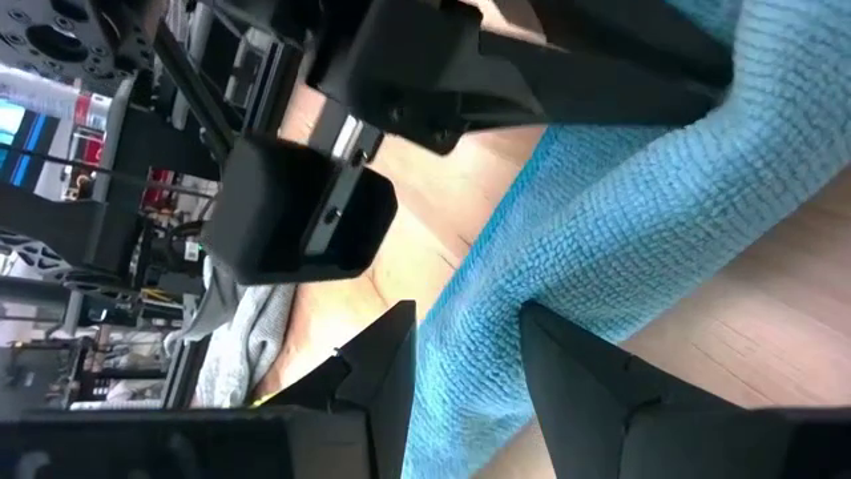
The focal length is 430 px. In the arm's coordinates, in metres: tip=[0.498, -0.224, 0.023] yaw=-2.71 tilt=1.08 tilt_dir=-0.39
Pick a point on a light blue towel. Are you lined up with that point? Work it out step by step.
Light blue towel: pixel (636, 205)
Where the gripper would land if lowered straight down: (477, 320)
Gap right in the picture ≈ 0.041 m
Gap up in the picture ≈ 0.020 m
Picture right, in the arm's axes = (cos(yaw), sin(yaw)) = (cos(-2.71), sin(-2.71)) = (-0.908, -0.418)
Picture up, in the arm's axes = (-sin(yaw), cos(yaw)) = (0.418, -0.908)
Move = gap right × picture right + gap up × picture up = 0.041 × (-0.908, -0.418) + 0.020 × (0.418, -0.908) = (-0.029, -0.035) m
New position = tip + move = (0.498, -0.224) + (-0.029, -0.035) = (0.469, -0.259) m
Length of the move = √((-0.029)² + (-0.035)²) = 0.045 m
Lined up (within 0.02 m)? 0.045 ≥ 0.02, so no
